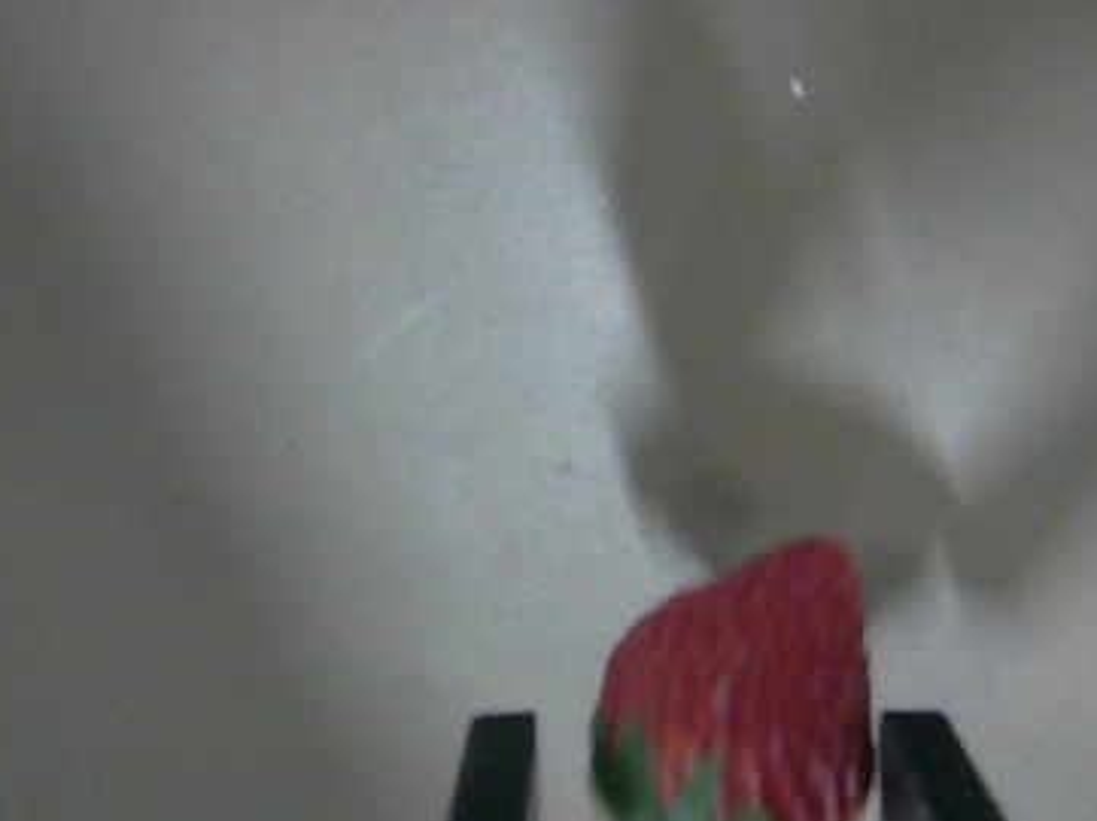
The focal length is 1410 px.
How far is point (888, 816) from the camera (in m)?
0.152
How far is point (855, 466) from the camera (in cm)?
16.4
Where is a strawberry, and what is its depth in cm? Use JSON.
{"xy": [733, 713], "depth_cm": 14.2}
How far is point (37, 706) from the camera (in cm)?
21.6
